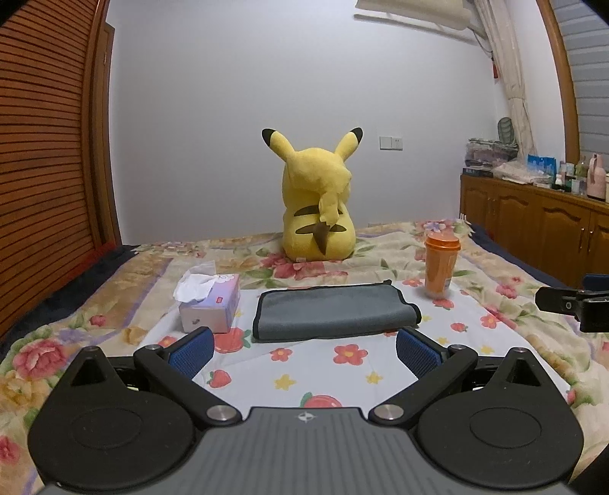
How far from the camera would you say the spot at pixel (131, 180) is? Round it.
165 centimetres
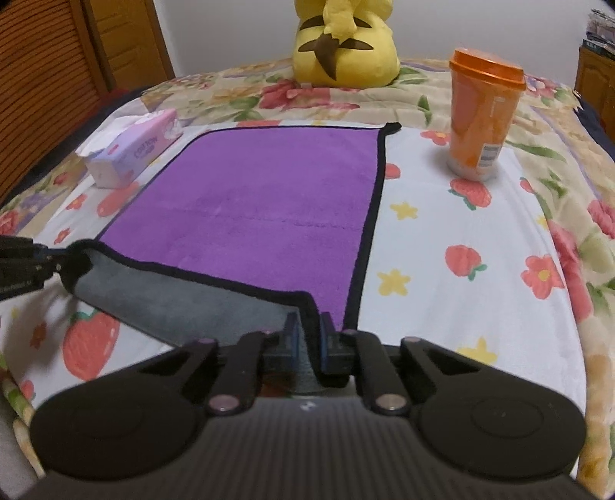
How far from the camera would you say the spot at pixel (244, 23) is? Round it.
122 centimetres
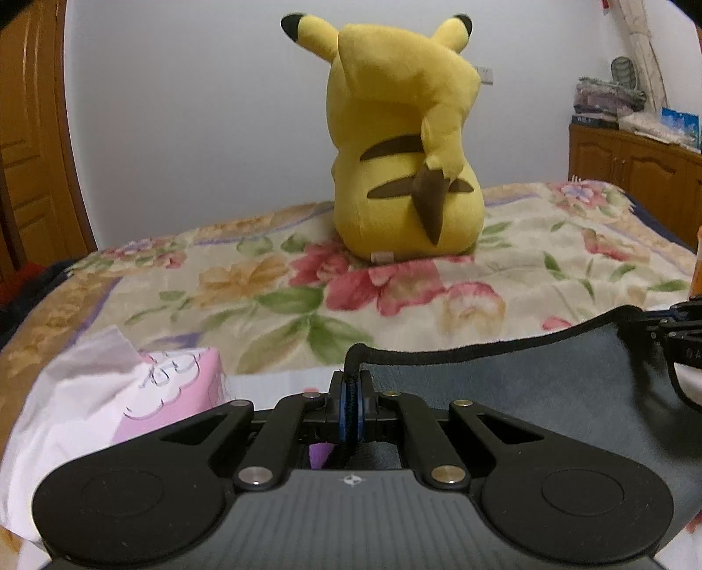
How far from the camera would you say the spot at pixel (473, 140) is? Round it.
135 centimetres
